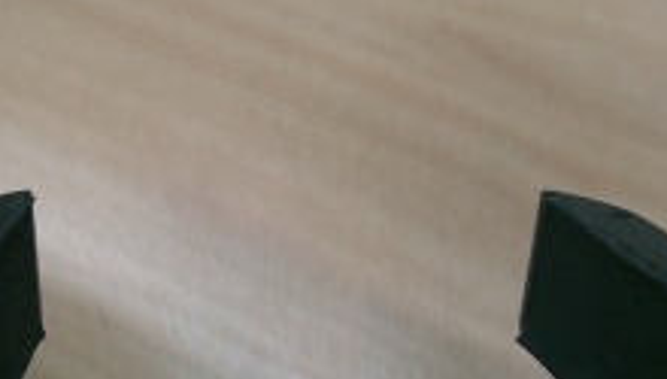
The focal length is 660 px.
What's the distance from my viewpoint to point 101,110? It's roughly 168 mm from the lens.
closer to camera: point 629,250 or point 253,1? Point 629,250 is closer to the camera.
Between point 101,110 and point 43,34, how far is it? Estimated: 36 mm.
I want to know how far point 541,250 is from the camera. About 99 mm from the camera.
